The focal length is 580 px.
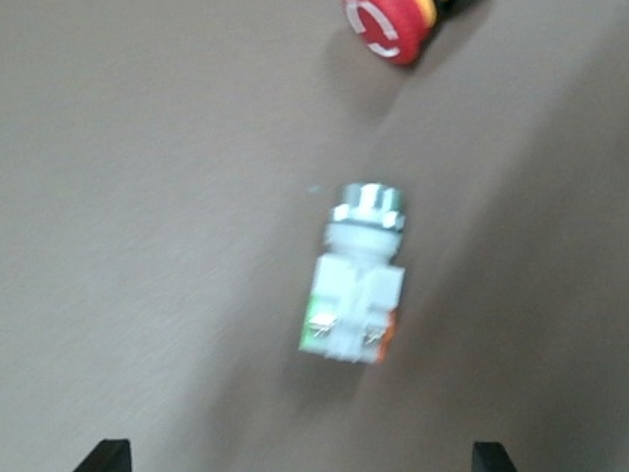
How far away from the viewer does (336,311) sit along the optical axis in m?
0.204

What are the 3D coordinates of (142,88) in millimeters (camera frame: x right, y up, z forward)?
(-71, 61, 244)

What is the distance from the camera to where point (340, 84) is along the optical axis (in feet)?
0.808

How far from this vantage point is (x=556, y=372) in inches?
9.41

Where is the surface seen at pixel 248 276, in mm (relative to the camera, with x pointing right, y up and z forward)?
(-27, -16, 239)

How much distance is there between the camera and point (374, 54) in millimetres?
248

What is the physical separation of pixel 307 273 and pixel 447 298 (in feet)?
0.196

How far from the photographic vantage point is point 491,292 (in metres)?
0.241

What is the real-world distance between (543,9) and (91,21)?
196 mm

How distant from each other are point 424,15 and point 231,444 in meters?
0.185

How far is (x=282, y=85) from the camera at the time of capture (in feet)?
0.805

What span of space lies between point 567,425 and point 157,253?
185mm

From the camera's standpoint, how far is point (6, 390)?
0.232 metres

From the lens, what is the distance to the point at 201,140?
9.55 inches

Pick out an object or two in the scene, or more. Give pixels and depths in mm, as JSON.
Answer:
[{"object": "table", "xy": [355, 279], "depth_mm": 205}]
